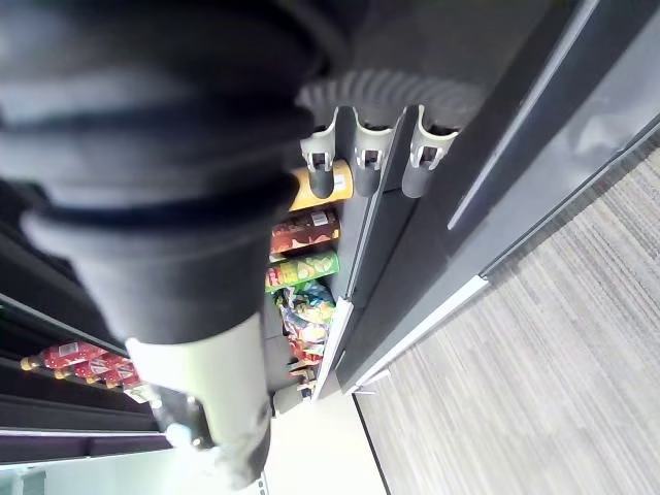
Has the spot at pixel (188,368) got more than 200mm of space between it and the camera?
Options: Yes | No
No
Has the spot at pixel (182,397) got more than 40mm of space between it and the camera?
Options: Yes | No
Yes
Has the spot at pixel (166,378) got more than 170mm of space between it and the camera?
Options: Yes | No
No
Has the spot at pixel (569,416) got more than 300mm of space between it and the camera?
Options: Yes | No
Yes
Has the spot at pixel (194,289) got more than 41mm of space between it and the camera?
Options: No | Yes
Yes
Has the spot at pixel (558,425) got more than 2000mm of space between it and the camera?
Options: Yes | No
No
